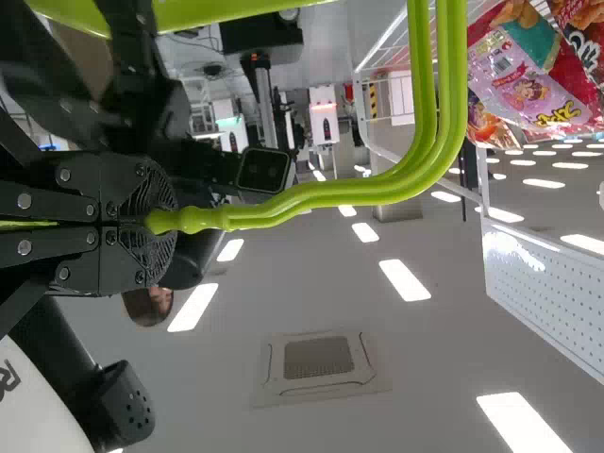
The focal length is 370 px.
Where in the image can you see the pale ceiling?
(321, 274)

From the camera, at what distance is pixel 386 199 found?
16.9 centimetres

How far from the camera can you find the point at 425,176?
163mm

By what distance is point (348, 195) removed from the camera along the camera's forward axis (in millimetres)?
173

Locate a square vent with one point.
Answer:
(318, 359)
